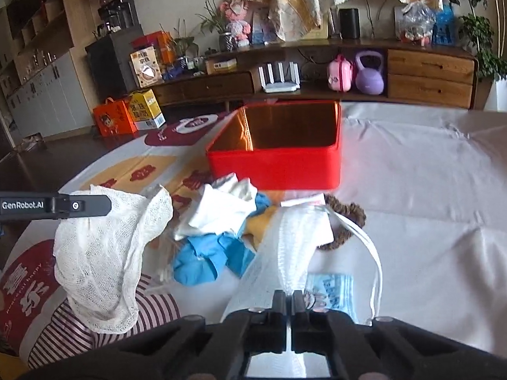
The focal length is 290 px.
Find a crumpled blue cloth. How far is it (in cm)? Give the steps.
Position in the image: (208, 258)
Endpoints: (171, 265), (249, 249)
Size in pixels = sqrt((249 - 171)**2 + (265 - 249)**2) = 80 px
Actual size ~ 8.2 cm
Depth = focal length * actual size / size in pixels = 290 * 8.2 / 80 = 29.7 cm
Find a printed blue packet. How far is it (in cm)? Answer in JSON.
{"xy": [334, 290], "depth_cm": 25.8}
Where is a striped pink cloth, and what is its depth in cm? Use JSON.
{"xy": [79, 332], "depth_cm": 24.8}
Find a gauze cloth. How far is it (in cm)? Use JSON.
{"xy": [106, 258], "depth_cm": 22.2}
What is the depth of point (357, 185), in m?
0.381
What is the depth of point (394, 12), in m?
1.361
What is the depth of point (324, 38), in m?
1.557
